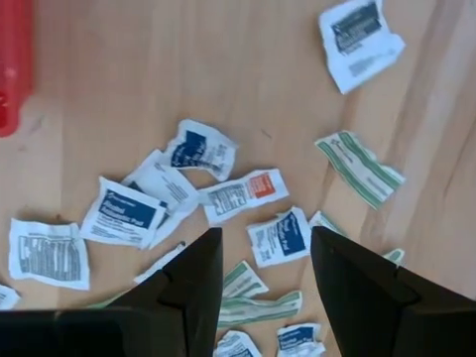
Operator: How far must you still advance to be level with the white packet at <49, 252>, in mm? Answer in a sentence.
Robot: The white packet at <49, 252> is 93 mm ahead.
Operator: Is the white packet at <49, 252> leftward or rightward of the gripper? Tell me briefly.
Robot: left
Operator: What is the up/down distance the TCP must travel in the tool frame to align with the white packet at <49, 252>, in mm? Answer in a sentence.
Robot: Jog 66 mm down.
